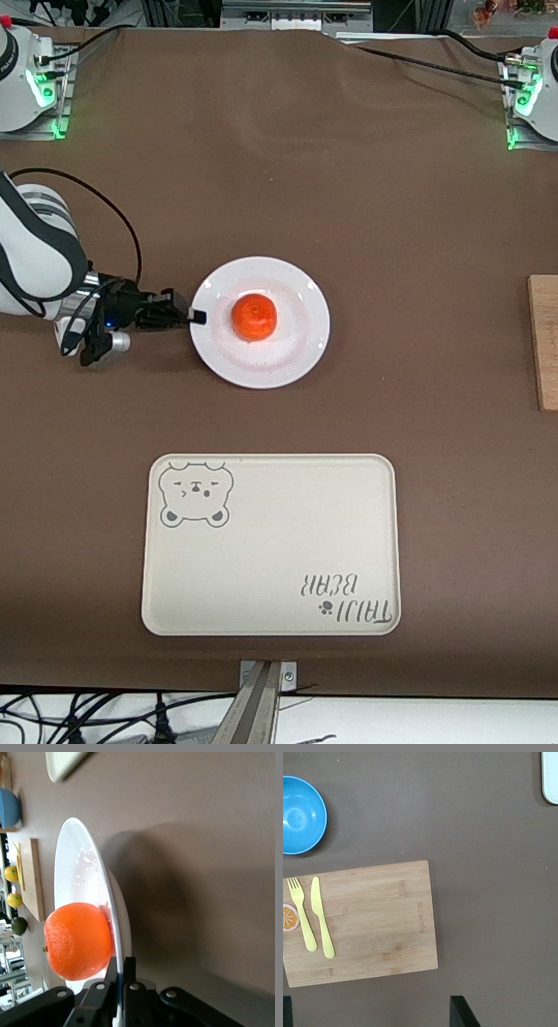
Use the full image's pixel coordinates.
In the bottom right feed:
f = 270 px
**How far must I push the gripper forward so the fingertips line up with the cutting board at 365,918? Reply in plain English.**
394 millimetres.

**What's the left-right separation from the fingertips to the cutting board at 365,918? Reply in plain English.**
It's 37 millimetres left.

